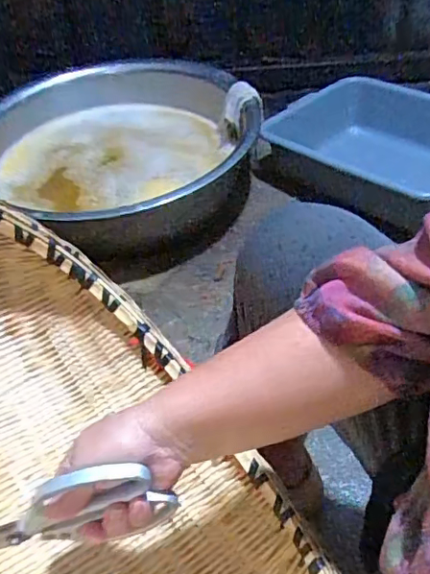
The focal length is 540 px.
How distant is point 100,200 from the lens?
1.310m

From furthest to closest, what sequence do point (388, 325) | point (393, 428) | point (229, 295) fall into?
point (229, 295) > point (393, 428) > point (388, 325)

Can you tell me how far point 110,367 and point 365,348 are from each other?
334mm

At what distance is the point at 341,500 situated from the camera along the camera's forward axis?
2.535ft

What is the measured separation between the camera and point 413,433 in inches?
16.95

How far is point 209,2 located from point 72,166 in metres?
0.495

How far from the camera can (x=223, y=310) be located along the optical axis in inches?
43.25

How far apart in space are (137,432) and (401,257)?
213 mm

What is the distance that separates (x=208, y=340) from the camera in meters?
1.052

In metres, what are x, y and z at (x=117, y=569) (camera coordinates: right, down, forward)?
(-0.092, 0.268, 0.491)

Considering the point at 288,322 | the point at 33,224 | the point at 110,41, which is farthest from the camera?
the point at 110,41

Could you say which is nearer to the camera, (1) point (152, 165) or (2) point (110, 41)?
(1) point (152, 165)

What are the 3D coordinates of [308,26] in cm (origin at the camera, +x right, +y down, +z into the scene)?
(24.0, -65.1, 144.0)

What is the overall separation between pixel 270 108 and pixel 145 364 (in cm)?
126.7

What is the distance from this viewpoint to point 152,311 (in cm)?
112.9

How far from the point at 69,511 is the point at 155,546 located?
0.543 ft

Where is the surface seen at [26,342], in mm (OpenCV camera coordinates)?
(-212, 65, 620)

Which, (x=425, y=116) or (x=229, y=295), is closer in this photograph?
(x=229, y=295)

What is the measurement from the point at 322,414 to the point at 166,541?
248mm

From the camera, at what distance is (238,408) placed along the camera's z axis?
14.65 inches

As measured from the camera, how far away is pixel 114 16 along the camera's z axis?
159.5 centimetres

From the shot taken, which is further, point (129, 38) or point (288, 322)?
point (129, 38)

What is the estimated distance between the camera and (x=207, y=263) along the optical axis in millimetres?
1208
